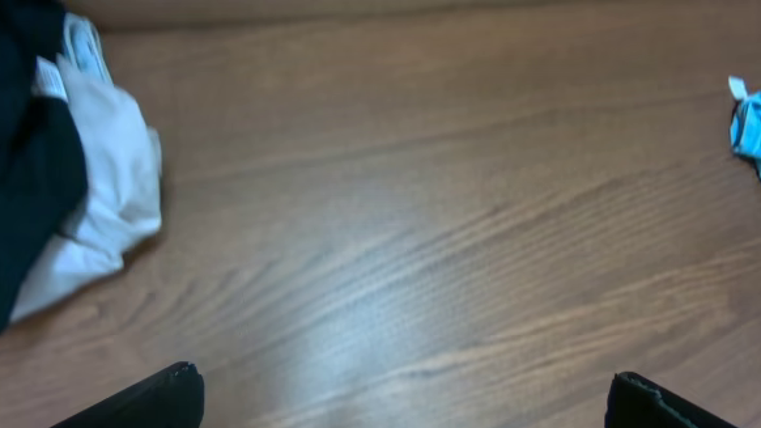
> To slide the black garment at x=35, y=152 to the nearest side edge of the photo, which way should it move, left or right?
left
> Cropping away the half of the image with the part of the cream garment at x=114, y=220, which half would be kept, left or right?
right
